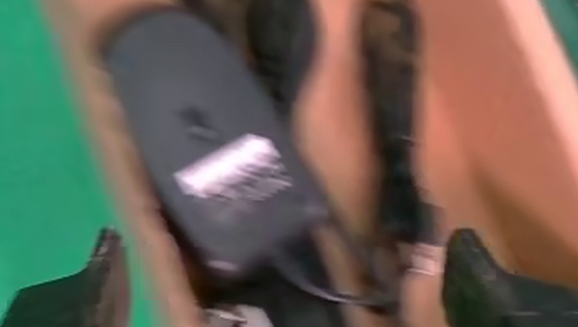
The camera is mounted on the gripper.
Work out how far the spot at column 172, row 47 is from the camera's viewpoint. Round it.
About 27 centimetres
How long would a straight line from the spot at column 281, row 75 to the spot at column 157, row 169 be? Round it.
About 7 centimetres
Can you see a mouse?
Yes
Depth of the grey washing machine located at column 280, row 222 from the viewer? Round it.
Grey washing machine not visible
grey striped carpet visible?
No
